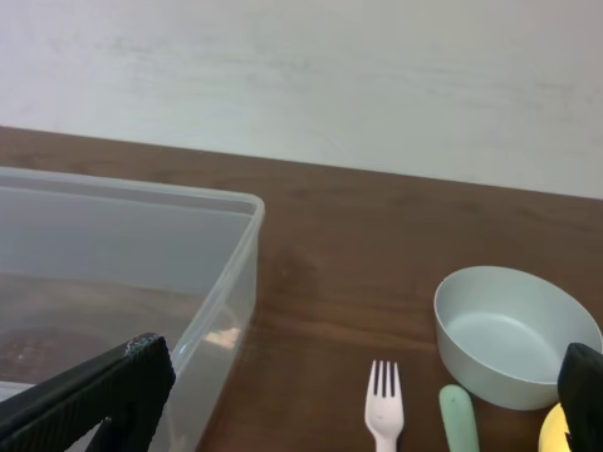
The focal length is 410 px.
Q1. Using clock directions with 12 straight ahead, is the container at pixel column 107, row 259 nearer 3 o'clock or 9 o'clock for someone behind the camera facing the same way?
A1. 9 o'clock

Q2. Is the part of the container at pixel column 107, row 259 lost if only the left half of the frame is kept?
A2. no

